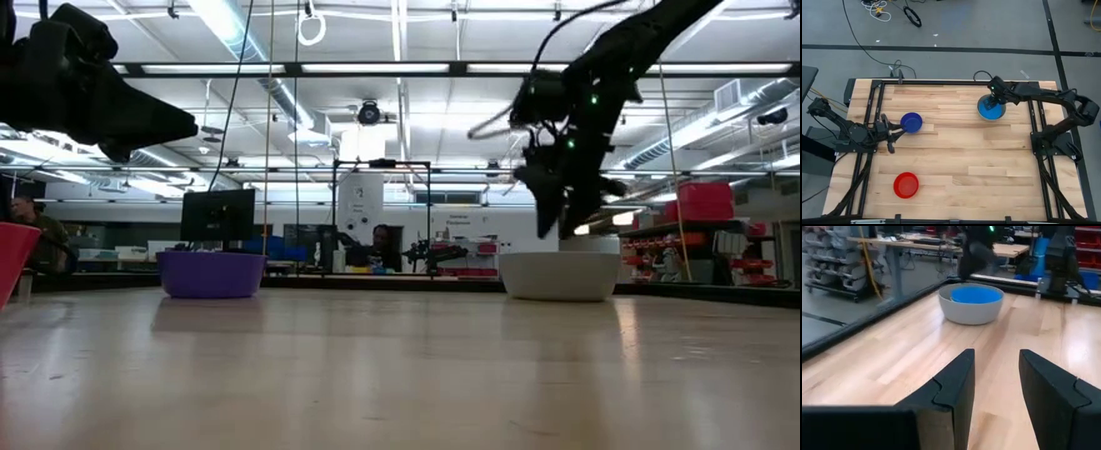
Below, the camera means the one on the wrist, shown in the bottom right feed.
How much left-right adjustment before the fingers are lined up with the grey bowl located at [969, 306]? Left by 0.028 m
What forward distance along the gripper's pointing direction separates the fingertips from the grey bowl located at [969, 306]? 0.397 m
